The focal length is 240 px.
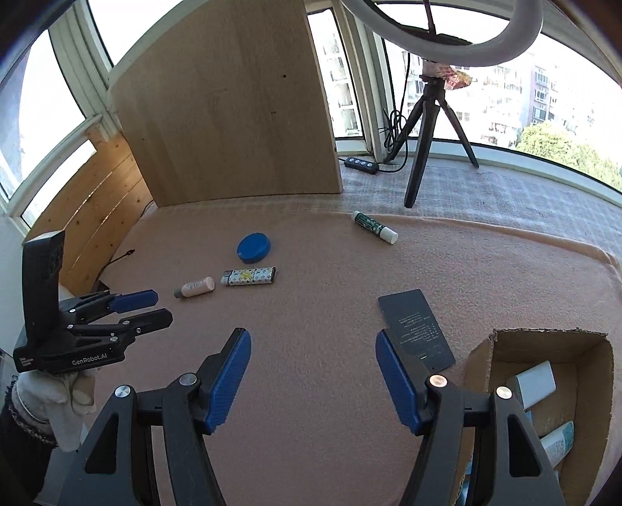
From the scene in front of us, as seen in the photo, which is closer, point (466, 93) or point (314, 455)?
point (314, 455)

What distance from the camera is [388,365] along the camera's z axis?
94 mm

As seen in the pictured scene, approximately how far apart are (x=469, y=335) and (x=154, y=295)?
34.4 cm

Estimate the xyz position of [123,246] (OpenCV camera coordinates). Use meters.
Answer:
(-0.544, -0.067, 0.531)

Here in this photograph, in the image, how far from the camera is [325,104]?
0.281 meters

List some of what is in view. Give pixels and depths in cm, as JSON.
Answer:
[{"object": "cardboard box", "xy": [482, 358], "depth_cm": 14.2}, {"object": "power strip", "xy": [362, 164], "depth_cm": 40.0}, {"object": "dark card", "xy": [416, 329], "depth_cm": 22.3}, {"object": "lid", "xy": [254, 246], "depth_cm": 34.2}]

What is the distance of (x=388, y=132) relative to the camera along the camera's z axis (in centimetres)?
34.5

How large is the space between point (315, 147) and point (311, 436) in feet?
1.233

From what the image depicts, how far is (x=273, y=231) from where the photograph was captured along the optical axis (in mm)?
368

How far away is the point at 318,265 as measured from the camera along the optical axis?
305mm

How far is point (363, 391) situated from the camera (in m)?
0.204

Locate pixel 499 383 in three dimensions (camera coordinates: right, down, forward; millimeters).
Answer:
(179, 108, 158)

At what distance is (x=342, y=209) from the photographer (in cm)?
35.9

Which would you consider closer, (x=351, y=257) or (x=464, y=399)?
(x=464, y=399)

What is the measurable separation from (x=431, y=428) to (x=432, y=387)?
18mm

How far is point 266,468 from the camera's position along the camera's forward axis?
6.91 inches

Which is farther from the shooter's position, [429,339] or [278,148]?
[278,148]

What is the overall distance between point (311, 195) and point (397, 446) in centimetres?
38.0
